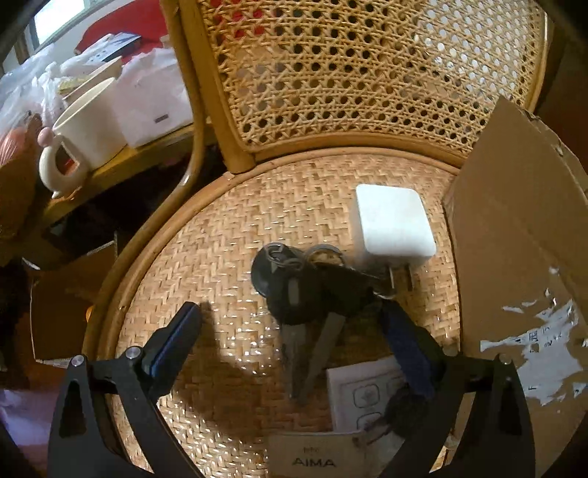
From the viewpoint of this photo, the spot at column 416, row 185 is 7 inches away.
From the viewpoint of this photo, the spot at column 423, row 152 is 8 inches away.
The distance between the lens and the spot at column 322, row 114 is 6 inches.
The depth at the spot at column 406, row 103 is 6 inches.
In the depth comparison of the spot at column 183, row 333 and the spot at column 134, row 102, the closer one is the spot at column 183, row 333.
Along the camera's viewing axis, the spot at column 128, row 272 is 5 inches out.
The real-world distance between the spot at column 183, row 333 and the spot at column 128, row 272 is approximately 3 inches.
